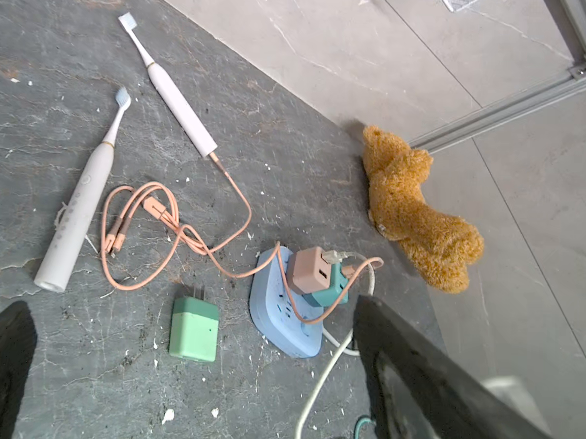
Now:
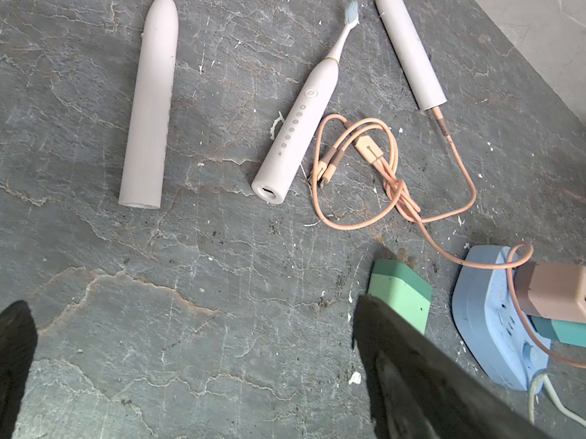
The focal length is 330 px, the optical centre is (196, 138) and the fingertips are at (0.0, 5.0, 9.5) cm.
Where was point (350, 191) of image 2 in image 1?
[144, 249]
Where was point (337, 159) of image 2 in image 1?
[125, 226]
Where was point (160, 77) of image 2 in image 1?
out of view
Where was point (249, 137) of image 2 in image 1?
[31, 237]
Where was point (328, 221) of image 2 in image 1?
[121, 285]
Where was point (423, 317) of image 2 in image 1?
[214, 335]
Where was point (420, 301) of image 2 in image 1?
[208, 323]
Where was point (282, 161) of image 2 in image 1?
[58, 252]
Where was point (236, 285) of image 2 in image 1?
[29, 387]
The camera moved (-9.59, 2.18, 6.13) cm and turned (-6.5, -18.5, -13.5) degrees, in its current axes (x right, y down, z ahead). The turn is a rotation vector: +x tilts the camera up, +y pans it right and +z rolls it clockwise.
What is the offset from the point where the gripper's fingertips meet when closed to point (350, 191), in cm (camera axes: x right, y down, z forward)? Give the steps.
Match in image 1: (144, 249)
Lens distortion: small
With the camera's turn undone = (144, 249) rotated by (6.5, 18.5, 13.5) degrees = (231, 206)
Shift in x = 231 - 350 = -119 px
Pixels from centre = 231 - 196 = 35 px
Depth = (focal length * move right - pixels from centre * move ahead) / shift = (330 * (-9.59) - 35 * 6.13) / (-119) = (-3164.7 - 214.55) / (-119) = -3379.25 / (-119) = 28.4 cm
Right of the camera ≈ 13.3 cm
Down from the camera ≈ 4.3 cm
From the fingertips = (right, down, depth) - fingertips = (13.3, 4.3, 28.4) - (0.0, 5.0, 9.5) = (13.3, -0.7, 18.9) cm
Would the fingertips close on that exact spot? no
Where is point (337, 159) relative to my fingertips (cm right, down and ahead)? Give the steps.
Match in image 1: (125, 226)
Lens distortion: small
With the camera's turn undone = (125, 226) rotated by (6.5, 18.5, 13.5) degrees = (219, 180)
Shift in x = 219 - 337 = -118 px
Pixels from centre = 219 - 196 = 23 px
Depth = (focal length * move right - pixels from centre * move ahead) / shift = (330 * (-9.59) - 23 * 6.13) / (-118) = (-3164.7 - 140.99) / (-118) = -3305.69 / (-118) = 28.0 cm
Right of the camera ≈ 12.0 cm
Down from the camera ≈ 1.6 cm
From the fingertips = (right, down, depth) - fingertips = (12.0, 1.6, 28.0) - (0.0, 5.0, 9.5) = (12.0, -3.4, 18.5) cm
Would the fingertips close on that exact spot? no
